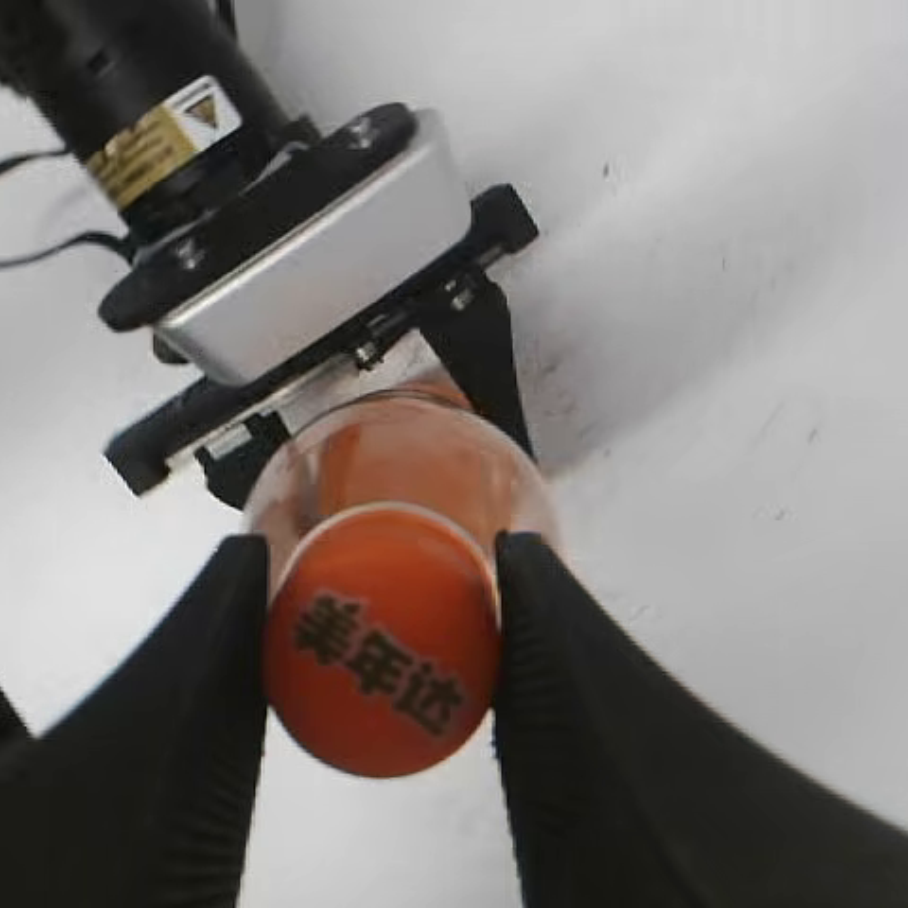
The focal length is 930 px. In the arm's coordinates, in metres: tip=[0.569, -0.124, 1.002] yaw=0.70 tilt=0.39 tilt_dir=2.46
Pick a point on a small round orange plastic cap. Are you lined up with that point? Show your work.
Small round orange plastic cap: pixel (381, 653)
Spot straight below the gripper: (385, 614)
Offset right in the image ≈ 0.001 m
Offset up in the image ≈ 0.001 m
Image right, in the arm's axes = (cos(yaw), sin(yaw)) = (cos(0.70), sin(0.70)) = (0.765, 0.644)
Image up, in the arm's axes = (-sin(yaw), cos(yaw)) = (-0.644, 0.765)
Move = offset right × image right + offset up × image up = 0.001 × (0.765, 0.644) + 0.001 × (-0.644, 0.765) = (0.000, 0.001) m
New position = tip + move = (0.569, -0.124) + (0.000, 0.001) = (0.569, -0.123) m
Distance to move = √(0.000² + 0.001²) = 0.001 m
Lined up (within 0.02 m)? 0.001 < 0.02, so yes
